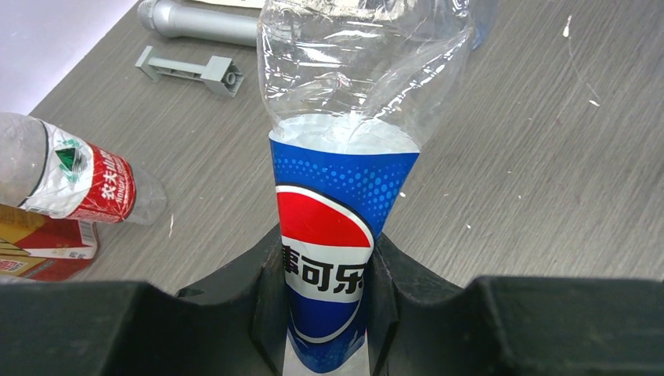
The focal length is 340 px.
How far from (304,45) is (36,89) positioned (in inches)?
23.39

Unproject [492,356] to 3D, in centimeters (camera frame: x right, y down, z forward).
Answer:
(1.7, 1.7, 3.5)

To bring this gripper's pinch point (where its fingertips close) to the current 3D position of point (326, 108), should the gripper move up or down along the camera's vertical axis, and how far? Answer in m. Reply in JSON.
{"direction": "up", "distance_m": 0.041}

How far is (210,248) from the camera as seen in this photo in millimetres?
334

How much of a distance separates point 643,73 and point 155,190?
47.4cm

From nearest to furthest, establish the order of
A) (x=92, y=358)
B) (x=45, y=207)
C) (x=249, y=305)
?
(x=92, y=358)
(x=249, y=305)
(x=45, y=207)

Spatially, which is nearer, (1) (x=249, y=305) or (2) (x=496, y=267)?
(1) (x=249, y=305)

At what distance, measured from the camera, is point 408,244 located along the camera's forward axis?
0.291m

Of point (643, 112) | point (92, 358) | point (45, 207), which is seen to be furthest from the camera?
point (643, 112)

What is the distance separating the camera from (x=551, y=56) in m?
0.322

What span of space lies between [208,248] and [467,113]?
0.284 metres

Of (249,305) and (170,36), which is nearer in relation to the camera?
(249,305)

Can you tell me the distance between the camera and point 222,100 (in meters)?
0.401

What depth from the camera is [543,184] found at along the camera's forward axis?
11.10 inches

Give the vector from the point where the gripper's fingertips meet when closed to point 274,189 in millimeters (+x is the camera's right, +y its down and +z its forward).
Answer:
(-55, -18, 192)

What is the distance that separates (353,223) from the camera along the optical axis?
9.6 cm

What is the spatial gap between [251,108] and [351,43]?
0.313 m

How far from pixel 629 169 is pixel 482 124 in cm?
11.7

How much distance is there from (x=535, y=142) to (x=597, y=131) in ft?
0.162

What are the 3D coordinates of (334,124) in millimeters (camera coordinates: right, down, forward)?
(1, -17, 93)

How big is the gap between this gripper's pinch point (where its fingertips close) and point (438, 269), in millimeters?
165

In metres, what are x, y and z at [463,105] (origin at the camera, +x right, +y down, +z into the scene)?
(0.126, -0.080, 0.325)

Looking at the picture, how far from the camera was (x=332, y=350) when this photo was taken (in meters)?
0.112

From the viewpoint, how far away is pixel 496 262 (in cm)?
26.9

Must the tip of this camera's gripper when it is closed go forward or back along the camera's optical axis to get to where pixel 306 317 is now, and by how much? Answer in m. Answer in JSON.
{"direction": "back", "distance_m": 0.041}

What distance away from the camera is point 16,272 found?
1.022 feet
